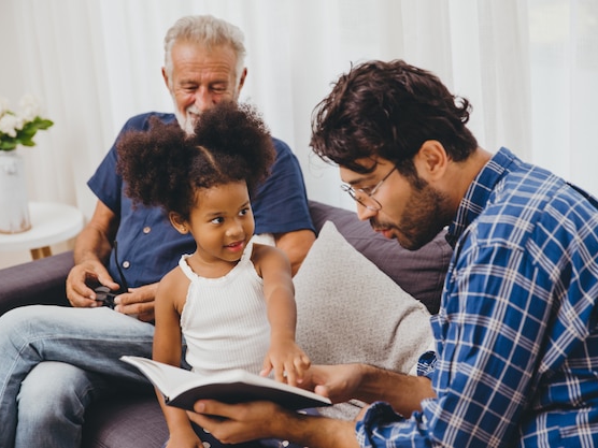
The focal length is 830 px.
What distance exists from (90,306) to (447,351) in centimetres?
136

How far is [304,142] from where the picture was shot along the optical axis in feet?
8.52

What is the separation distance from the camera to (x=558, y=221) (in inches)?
49.2

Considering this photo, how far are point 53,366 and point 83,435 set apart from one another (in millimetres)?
189

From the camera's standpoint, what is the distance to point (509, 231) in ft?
4.06

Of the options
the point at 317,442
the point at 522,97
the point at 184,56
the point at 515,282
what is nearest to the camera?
the point at 515,282

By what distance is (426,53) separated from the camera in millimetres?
2084

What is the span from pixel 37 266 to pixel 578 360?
1783mm

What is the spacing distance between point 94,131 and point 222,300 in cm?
173

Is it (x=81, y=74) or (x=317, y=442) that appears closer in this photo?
(x=317, y=442)

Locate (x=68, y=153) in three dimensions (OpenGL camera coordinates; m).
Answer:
(-0.98, 0.30, -3.51)

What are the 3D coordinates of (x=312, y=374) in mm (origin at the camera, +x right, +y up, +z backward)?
(25, -280, -1544)

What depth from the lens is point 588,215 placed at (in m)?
1.28

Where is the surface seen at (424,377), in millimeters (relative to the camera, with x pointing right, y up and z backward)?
(247, -304, -1641)

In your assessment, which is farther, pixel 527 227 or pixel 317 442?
pixel 317 442

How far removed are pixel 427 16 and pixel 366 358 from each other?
85 cm

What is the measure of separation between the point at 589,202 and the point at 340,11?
1186 mm

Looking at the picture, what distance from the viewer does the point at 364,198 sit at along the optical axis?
1497mm

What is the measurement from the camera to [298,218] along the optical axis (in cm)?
229

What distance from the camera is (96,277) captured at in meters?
2.44

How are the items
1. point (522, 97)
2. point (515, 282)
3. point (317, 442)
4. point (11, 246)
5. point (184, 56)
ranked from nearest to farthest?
point (515, 282)
point (317, 442)
point (522, 97)
point (184, 56)
point (11, 246)

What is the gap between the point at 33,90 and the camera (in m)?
3.67
